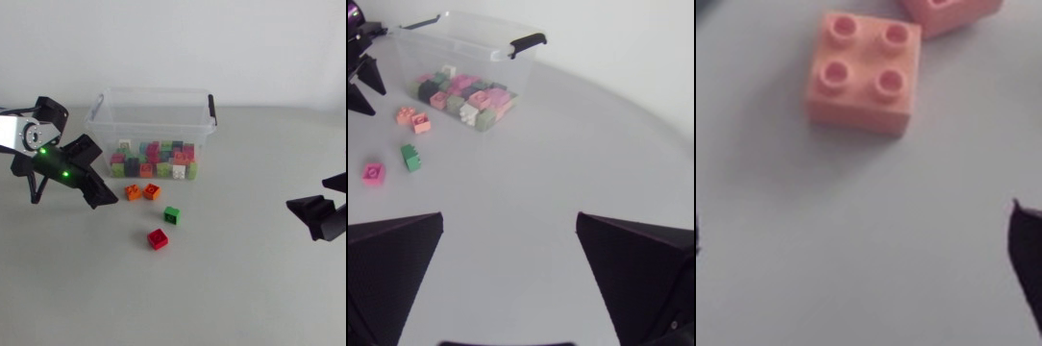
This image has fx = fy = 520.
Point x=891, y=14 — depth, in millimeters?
183
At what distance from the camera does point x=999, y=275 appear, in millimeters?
160
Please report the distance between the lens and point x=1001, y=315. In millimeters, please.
156
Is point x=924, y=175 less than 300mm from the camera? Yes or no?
Yes.
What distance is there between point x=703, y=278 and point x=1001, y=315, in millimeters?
93
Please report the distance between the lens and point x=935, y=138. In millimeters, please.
171
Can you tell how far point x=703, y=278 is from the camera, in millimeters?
154
